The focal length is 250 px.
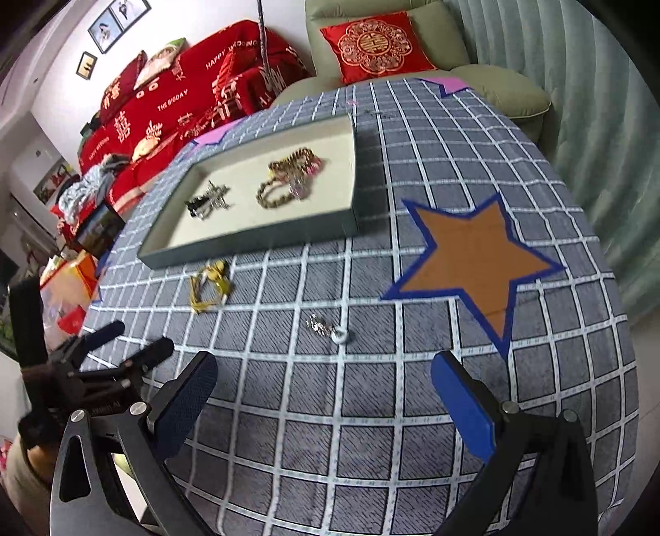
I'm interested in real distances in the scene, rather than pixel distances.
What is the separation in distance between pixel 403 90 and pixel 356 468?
1.915ft

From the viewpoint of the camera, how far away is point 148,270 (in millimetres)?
306

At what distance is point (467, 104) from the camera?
1.003ft

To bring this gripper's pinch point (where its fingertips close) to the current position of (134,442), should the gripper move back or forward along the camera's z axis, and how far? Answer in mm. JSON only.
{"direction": "back", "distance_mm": 83}

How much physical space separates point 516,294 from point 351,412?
0.147 m

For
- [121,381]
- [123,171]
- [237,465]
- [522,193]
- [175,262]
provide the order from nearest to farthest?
[121,381], [237,465], [522,193], [175,262], [123,171]

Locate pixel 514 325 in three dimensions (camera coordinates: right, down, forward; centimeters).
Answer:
(13.5, 3.1, 14.0)

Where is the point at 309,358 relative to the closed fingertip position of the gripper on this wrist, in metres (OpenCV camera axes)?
(-0.011, 0.018, 0.047)

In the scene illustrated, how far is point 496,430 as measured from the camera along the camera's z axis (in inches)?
2.11

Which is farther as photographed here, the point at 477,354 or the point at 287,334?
the point at 287,334

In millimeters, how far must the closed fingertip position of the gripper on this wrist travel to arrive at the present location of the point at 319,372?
48

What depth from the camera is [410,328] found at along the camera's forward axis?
0.543ft

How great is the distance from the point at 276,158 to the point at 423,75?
0.830 metres

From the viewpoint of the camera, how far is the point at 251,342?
0.197m

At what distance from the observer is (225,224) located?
11.30 inches

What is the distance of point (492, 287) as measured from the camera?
0.522ft

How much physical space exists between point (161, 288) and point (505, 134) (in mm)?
508

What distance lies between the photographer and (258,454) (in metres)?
0.147

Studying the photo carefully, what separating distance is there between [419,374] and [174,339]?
0.227m

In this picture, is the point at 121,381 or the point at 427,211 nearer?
the point at 121,381

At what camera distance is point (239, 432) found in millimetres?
159

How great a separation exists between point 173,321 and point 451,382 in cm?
26.0

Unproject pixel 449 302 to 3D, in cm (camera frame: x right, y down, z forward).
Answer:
(9.0, 1.5, 16.5)

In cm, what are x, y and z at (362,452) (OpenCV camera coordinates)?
(2.5, 10.7, 13.2)

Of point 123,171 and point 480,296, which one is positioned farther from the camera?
point 123,171

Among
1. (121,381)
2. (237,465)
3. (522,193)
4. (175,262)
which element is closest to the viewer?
(121,381)

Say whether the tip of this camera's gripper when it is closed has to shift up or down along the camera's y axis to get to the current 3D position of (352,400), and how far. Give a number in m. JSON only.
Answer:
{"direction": "down", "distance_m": 0.040}
